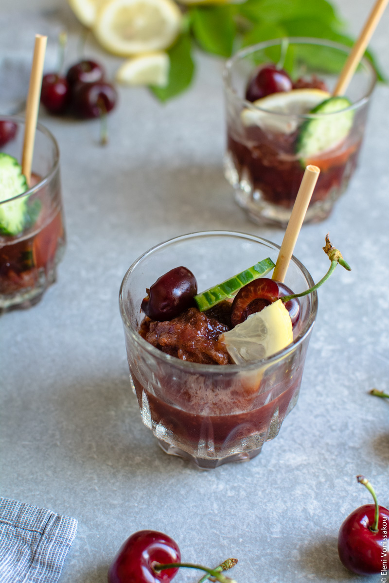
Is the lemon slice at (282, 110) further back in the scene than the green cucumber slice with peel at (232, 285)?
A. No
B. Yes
B
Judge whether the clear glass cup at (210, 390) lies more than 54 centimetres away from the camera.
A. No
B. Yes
A
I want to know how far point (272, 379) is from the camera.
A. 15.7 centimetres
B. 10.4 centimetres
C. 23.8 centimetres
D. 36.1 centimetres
D
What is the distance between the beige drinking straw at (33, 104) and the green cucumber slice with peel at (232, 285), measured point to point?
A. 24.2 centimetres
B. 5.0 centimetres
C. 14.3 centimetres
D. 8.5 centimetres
C
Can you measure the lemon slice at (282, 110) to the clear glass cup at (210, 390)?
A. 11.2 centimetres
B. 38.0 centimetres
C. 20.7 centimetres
C
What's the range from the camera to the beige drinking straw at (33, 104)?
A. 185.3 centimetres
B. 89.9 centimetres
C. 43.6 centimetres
C
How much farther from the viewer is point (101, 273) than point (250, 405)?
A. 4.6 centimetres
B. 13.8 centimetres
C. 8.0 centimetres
B
